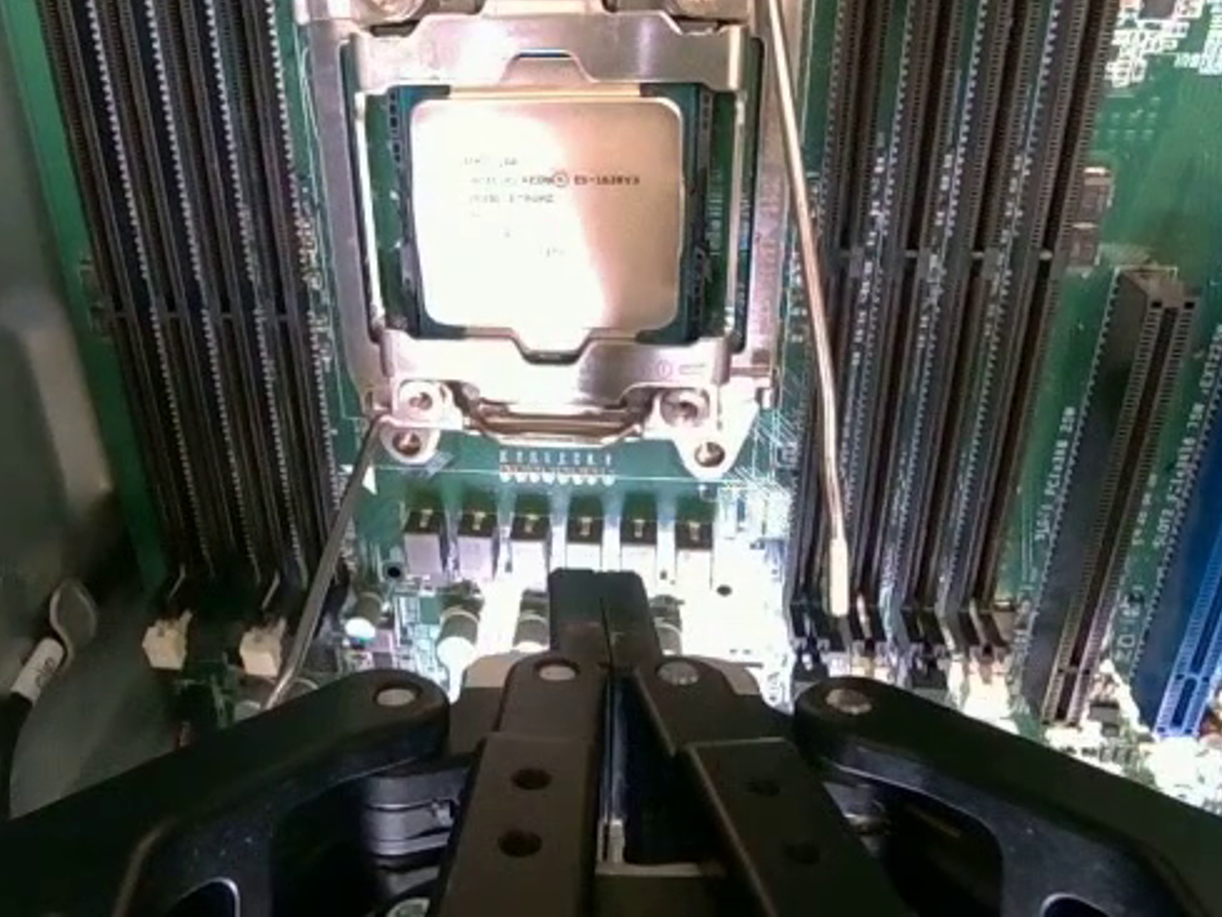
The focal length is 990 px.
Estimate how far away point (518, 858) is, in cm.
7.4
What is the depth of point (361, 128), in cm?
15.9
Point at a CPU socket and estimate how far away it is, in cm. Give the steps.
Position in the image: (551, 111)
Edges: (322, 180), (784, 162)
Apparent size = sqrt((784 - 322)^2 + (180 - 162)^2) = 462 px
Real size: about 7.6 cm
Depth = focal length * real size / apparent size = 990 * 7.6 / 462 = 16.3 cm
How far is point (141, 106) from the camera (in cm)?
16.3
